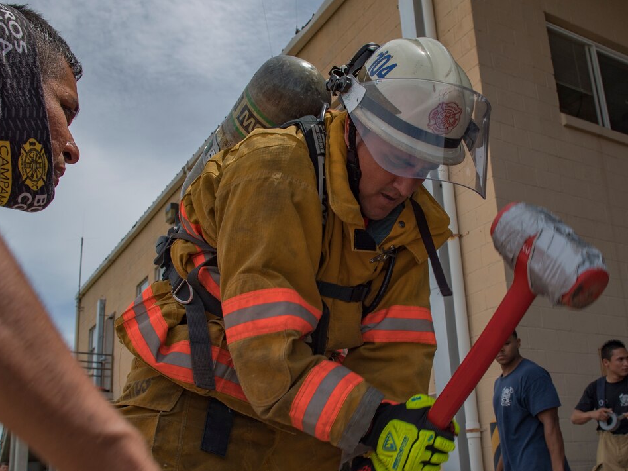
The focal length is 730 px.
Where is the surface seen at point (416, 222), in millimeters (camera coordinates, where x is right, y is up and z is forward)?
(332, 42, 2340)

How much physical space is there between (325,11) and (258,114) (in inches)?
269

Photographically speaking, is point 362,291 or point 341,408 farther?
point 362,291

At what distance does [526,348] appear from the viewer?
6.54 m

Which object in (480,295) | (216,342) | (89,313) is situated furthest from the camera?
(89,313)

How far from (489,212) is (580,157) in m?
1.66

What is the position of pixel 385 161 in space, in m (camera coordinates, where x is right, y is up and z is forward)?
(0.22, 0.22, 2.23)

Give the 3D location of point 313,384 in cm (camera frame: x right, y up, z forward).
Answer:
(0, -37, 181)

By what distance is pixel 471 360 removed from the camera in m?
1.93

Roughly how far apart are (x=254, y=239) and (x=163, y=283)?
0.48 m

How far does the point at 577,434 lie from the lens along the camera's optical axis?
21.4 feet

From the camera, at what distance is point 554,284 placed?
1.84 m

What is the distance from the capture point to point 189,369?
2.03m

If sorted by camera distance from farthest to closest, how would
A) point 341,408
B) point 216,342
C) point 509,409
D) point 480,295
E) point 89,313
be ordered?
1. point 89,313
2. point 480,295
3. point 509,409
4. point 216,342
5. point 341,408

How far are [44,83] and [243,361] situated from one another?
0.80 metres

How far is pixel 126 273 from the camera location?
63.6ft

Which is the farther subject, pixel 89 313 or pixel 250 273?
pixel 89 313

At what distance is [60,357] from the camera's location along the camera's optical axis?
68 cm

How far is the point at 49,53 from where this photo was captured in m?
1.62

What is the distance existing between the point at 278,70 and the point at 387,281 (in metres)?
1.22

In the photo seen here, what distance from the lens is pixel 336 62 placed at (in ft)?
30.5

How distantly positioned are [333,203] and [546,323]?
517 centimetres
